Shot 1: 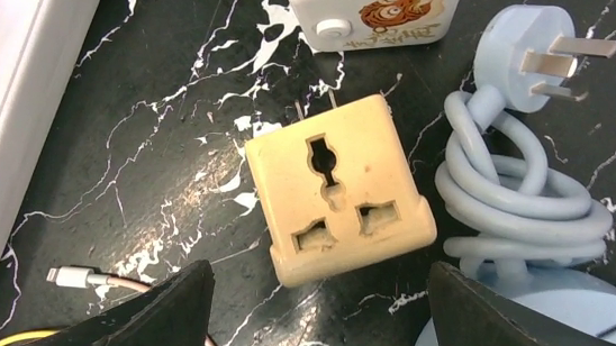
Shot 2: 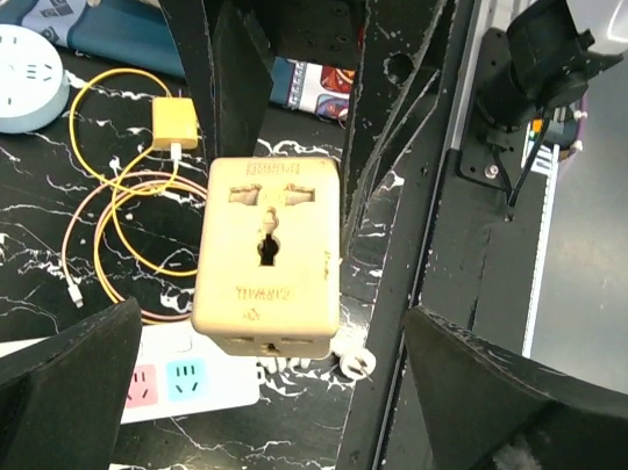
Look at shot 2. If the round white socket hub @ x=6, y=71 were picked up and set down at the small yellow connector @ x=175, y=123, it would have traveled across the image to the right.
